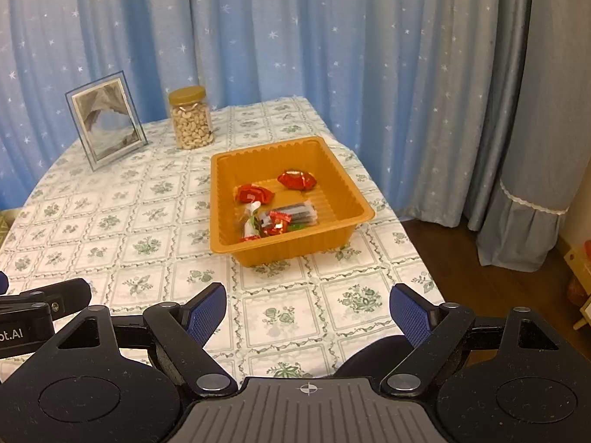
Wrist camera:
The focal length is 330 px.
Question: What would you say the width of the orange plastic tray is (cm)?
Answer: roughly 21.4 centimeters

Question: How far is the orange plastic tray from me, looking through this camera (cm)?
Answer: roughly 45.5 centimeters

